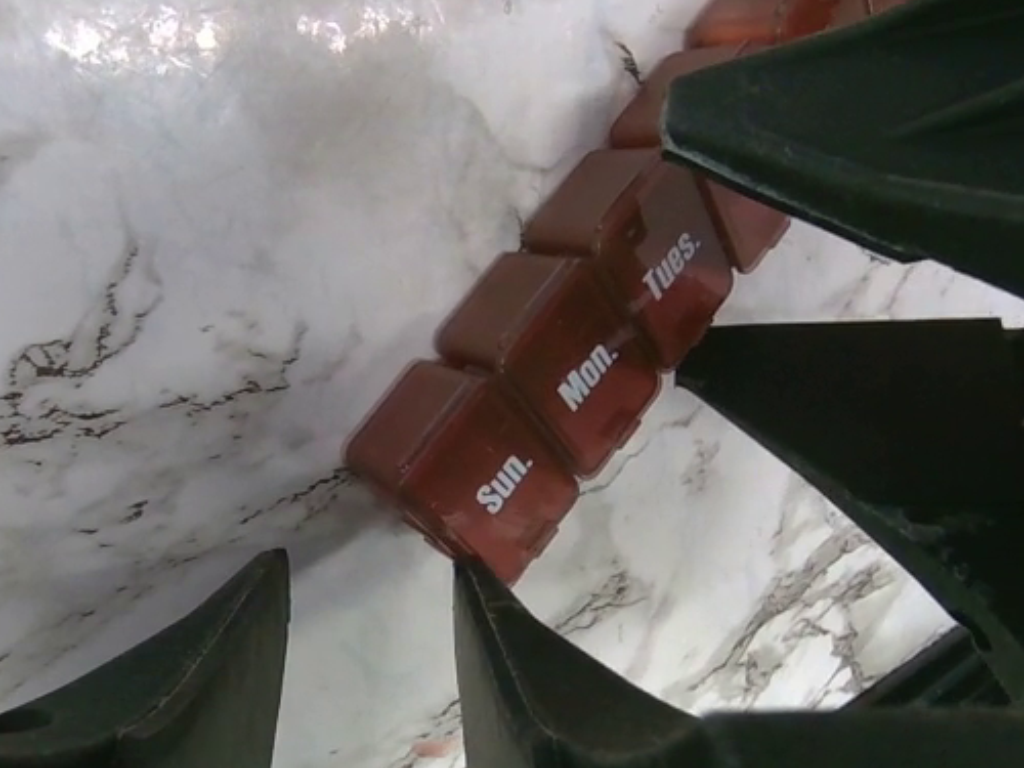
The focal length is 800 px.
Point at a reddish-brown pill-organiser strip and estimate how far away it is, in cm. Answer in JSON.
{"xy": [476, 443], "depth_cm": 14.1}
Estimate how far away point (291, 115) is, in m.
0.13
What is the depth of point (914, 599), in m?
0.34
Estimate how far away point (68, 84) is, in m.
0.11
